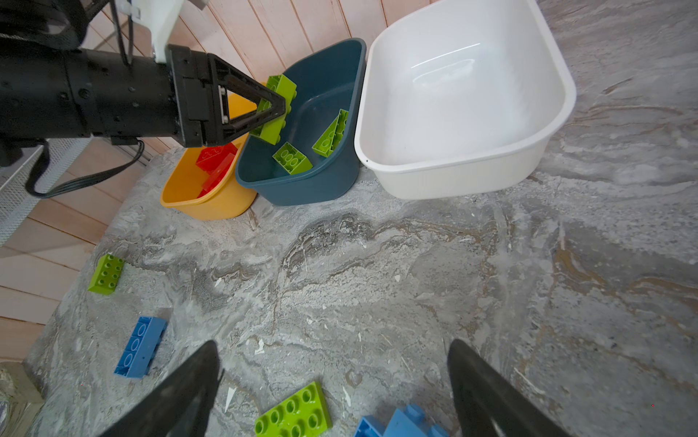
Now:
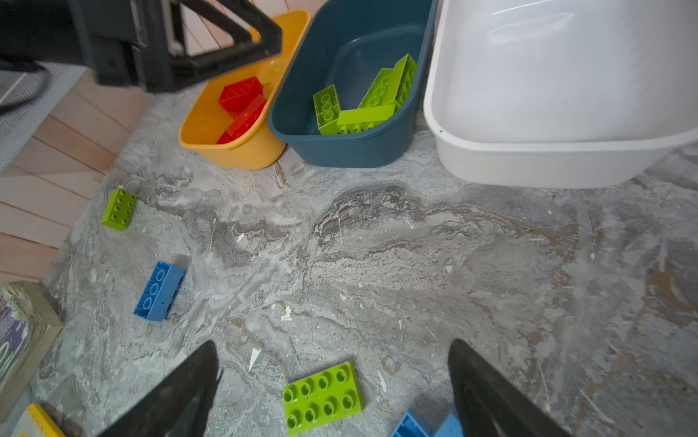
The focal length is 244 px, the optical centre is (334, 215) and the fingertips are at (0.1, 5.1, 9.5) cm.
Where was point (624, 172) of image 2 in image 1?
[522, 170]
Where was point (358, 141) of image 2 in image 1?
[308, 178]
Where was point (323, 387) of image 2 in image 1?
[291, 411]
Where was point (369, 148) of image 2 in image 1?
[322, 182]
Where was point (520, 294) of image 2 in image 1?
[457, 289]
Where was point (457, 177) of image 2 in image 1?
[397, 197]
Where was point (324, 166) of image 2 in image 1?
[290, 205]
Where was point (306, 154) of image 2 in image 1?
[272, 196]
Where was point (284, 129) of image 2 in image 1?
[250, 178]
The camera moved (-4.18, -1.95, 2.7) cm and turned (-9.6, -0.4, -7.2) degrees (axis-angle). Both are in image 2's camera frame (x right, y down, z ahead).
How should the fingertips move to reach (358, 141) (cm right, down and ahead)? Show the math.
Same point in image 1: (308, 178)
Lens distortion: small
Without the rotation = (308, 178) rotated by (9.6, 0.4, 7.2) degrees = (316, 132)
Shift in x = 316 - 358 = -42 px
Pixels from centre = 316 - 334 = -18 px
Depth = (focal length * move right - pixels from centre * move ahead) / shift = (244 * (-4.18) - (-18) * 2.7) / (-42) = (-1019.92 - (-48.6)) / (-42) = -971.32 / (-42) = 23.1 cm
Right of the camera ~ 2.2 cm
Down from the camera ~ -6.6 cm
From the fingertips = (right, down, depth) - fingertips = (2.2, -6.6, 23.1) - (0.1, 5.1, 9.5) = (2.1, -11.7, 13.6) cm
Between the fingers? no
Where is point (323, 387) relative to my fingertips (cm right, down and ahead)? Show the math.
Same point in image 1: (291, 411)
Lens distortion: small
Without the rotation = (291, 411) rotated by (9.6, 0.4, 7.2) degrees = (278, 345)
Shift in x = 278 - 323 = -45 px
Pixels from centre = 278 - 334 = -56 px
Depth = (focal length * move right - pixels from centre * move ahead) / shift = (244 * (-4.18) - (-56) * 2.7) / (-45) = (-1019.92 - (-151.2)) / (-45) = -868.72 / (-45) = 19.3 cm
Right of the camera ~ -0.9 cm
Down from the camera ~ 12.7 cm
From the fingertips = (right, down, depth) - fingertips = (-0.9, 12.7, 19.3) - (0.1, 5.1, 9.5) = (-1.0, 7.6, 9.8) cm
Between the fingers? no
